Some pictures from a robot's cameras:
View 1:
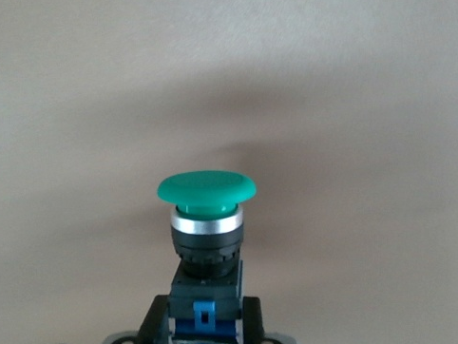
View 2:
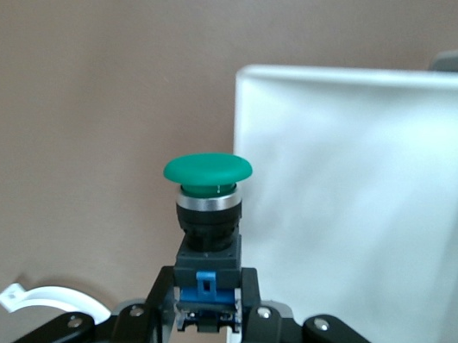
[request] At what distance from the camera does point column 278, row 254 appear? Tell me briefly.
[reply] 27.9cm from the camera.
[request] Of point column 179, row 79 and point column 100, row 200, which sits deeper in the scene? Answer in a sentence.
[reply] I think point column 100, row 200.
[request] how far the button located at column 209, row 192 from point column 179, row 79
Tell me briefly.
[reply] Best guess: 19.3cm.
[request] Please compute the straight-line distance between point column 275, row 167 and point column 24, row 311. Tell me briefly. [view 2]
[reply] roughly 39.3cm
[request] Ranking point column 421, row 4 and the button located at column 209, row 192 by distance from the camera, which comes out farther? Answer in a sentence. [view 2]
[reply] Point column 421, row 4, it's more distant.
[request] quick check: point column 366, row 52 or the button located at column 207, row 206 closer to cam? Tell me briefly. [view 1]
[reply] the button located at column 207, row 206
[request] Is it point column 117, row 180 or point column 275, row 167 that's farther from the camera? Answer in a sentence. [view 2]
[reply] Point column 117, row 180 lies farther out.
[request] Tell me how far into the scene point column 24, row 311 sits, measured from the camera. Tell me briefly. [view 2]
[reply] Depth: 42.8cm.
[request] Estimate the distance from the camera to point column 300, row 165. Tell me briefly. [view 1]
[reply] Roughly 26.0cm.
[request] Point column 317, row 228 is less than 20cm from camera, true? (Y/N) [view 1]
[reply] N.
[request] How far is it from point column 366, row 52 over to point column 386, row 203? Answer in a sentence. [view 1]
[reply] The distance is about 10.7cm.
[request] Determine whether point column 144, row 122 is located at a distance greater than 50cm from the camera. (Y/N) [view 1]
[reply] N.
